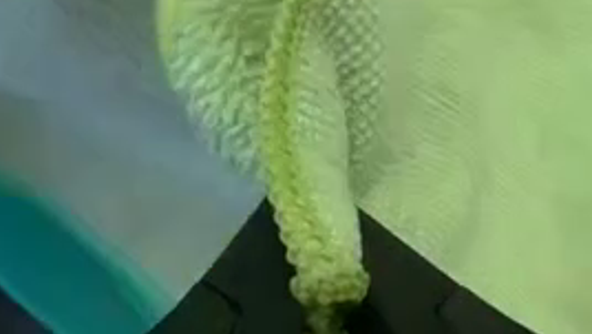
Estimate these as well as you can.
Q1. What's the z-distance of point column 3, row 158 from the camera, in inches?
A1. 7.6 inches.

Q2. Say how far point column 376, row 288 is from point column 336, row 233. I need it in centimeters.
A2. 0.8 centimeters.

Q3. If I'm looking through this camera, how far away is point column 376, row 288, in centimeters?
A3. 7.6 centimeters.

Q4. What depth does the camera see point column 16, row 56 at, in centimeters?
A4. 18.0 centimeters.

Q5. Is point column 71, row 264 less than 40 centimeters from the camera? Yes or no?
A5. Yes.

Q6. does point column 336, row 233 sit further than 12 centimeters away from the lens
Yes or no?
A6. No.

